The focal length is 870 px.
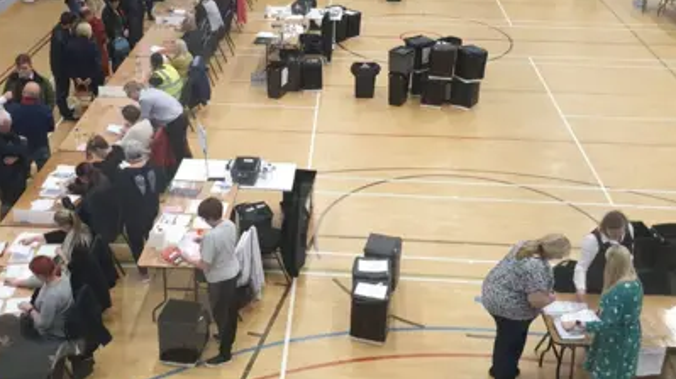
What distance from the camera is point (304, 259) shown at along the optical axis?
367 inches

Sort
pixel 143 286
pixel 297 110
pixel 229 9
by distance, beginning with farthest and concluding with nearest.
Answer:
pixel 229 9, pixel 297 110, pixel 143 286

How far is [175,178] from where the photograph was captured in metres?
9.53

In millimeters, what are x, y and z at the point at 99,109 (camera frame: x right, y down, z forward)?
(-3064, -1032, 11035)

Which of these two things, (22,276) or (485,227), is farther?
(485,227)

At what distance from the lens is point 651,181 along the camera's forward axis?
457 inches

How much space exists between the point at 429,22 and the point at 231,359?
39.1 ft

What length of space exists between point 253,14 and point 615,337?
1364cm

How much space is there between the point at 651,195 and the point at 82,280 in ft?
24.1

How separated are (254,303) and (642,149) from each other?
22.0ft

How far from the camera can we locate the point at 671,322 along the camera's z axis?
24.1 ft

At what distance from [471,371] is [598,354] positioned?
144 cm

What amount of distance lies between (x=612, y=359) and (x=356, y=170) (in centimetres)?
555

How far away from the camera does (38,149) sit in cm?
1014

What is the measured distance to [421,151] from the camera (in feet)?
40.4

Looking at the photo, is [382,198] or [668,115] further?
[668,115]

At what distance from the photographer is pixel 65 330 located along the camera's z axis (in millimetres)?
6812

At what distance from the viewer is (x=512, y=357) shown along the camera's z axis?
722cm

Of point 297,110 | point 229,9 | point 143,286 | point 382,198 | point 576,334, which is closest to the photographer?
point 576,334

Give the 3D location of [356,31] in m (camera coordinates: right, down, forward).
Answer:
(0.35, -3.07, 17.07)

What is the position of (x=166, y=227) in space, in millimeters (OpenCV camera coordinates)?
(-1692, 376, 8483)

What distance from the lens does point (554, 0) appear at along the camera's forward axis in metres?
20.5

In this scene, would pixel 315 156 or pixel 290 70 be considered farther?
pixel 290 70
